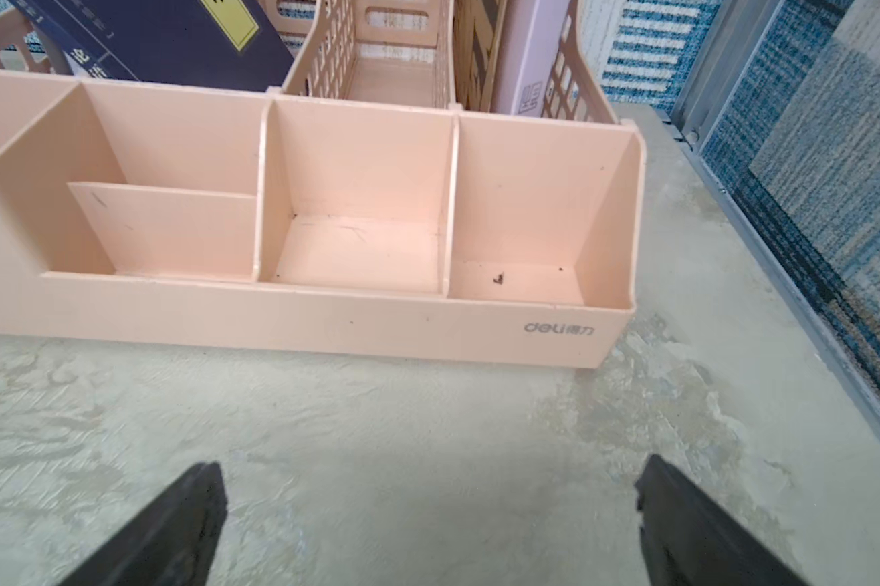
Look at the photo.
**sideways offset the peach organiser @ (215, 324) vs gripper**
9.7 centimetres to the left

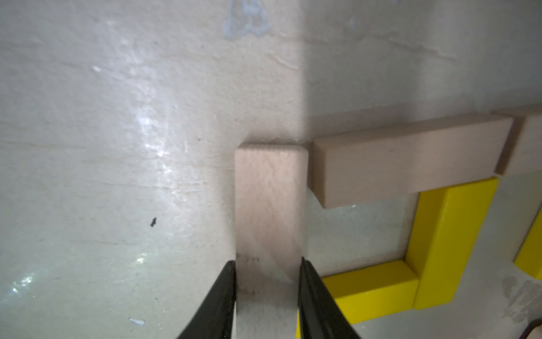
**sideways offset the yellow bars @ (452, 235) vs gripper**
10.3 centimetres to the right

